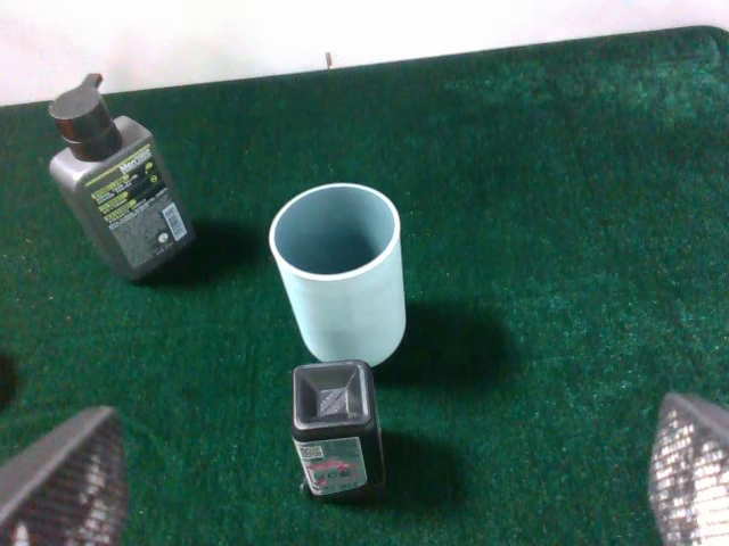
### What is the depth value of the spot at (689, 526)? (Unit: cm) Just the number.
11.1

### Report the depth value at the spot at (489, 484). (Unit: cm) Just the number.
36.7

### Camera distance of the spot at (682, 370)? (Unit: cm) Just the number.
40.0

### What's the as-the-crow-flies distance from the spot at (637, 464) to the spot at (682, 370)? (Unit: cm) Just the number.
6.8

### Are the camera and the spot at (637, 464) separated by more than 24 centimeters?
yes

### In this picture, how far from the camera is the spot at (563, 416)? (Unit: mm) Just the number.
389

